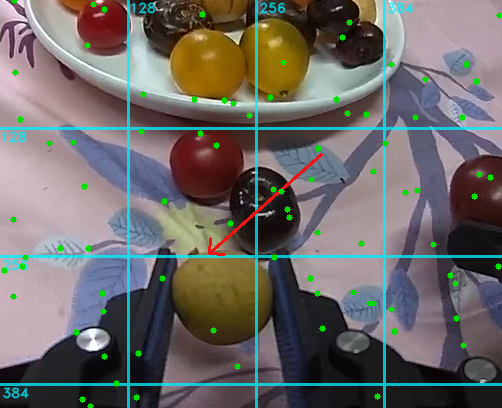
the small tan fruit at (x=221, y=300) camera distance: 106 mm
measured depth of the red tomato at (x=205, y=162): 180 mm
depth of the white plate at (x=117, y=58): 228 mm
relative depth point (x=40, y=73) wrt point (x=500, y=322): 32 mm
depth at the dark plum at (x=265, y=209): 167 mm
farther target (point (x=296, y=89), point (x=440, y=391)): point (x=296, y=89)
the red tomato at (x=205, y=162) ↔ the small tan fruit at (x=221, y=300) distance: 86 mm
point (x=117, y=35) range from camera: 220 mm
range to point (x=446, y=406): 71 mm
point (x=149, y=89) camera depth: 180 mm
